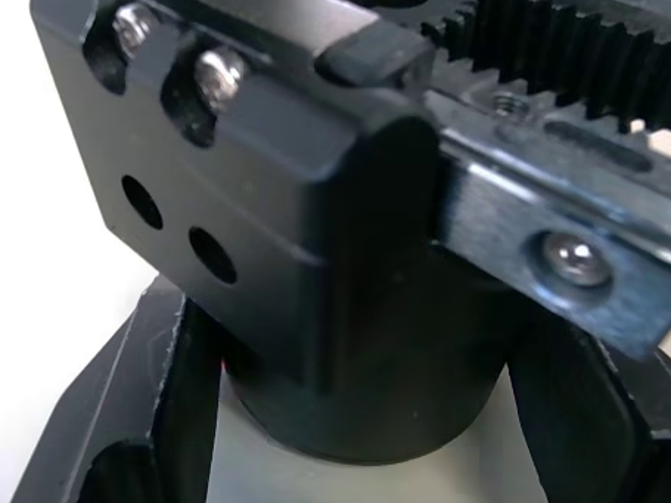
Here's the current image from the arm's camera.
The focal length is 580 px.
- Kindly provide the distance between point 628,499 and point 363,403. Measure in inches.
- approx 1.2 inches
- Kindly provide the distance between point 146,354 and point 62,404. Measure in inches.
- approx 0.4 inches
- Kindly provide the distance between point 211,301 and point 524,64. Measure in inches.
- approx 1.7 inches
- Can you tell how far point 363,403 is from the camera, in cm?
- It's about 7.6 centimetres away.
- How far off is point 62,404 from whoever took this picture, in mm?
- Somewhere near 61 millimetres.
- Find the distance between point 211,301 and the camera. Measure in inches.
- It's about 2.5 inches away.
